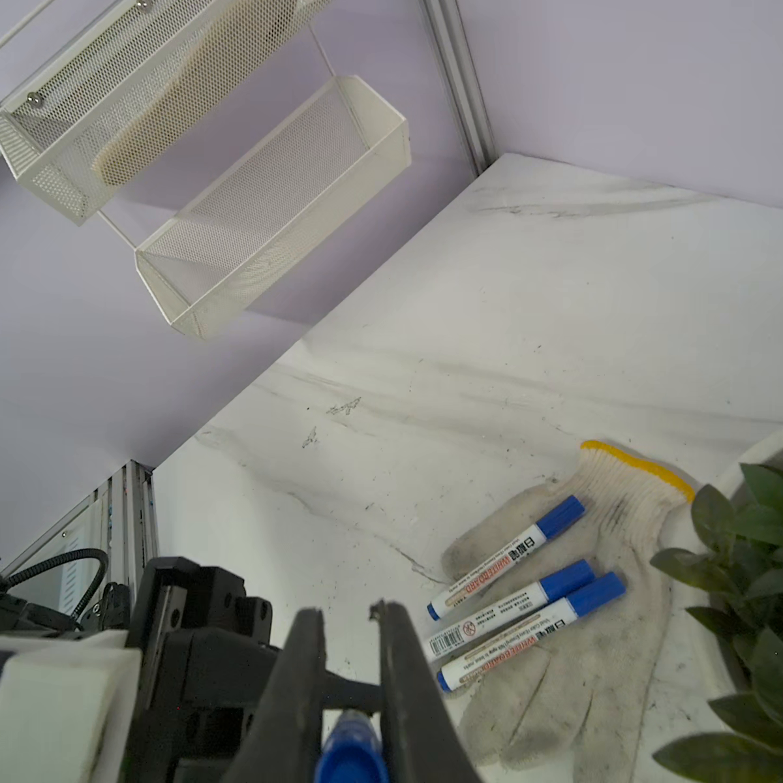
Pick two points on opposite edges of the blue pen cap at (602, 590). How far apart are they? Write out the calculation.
Physical size: about 3.5 cm
Edges: (572, 607), (620, 581)
Size in pixels = sqrt((620 - 572)^2 + (607 - 581)^2) = 55 px
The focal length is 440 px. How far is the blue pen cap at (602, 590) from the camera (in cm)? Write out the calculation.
Distance = focal length * physical size / size in pixels = 440 * 3.5 / 55 = 28.0 cm
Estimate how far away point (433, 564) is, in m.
0.37
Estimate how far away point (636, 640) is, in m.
0.27
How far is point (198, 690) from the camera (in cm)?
14.4
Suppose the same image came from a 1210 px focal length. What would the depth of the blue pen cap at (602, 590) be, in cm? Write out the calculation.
Distance = focal length * physical size / size in pixels = 1210 * 3.5 / 55 = 77.0 cm
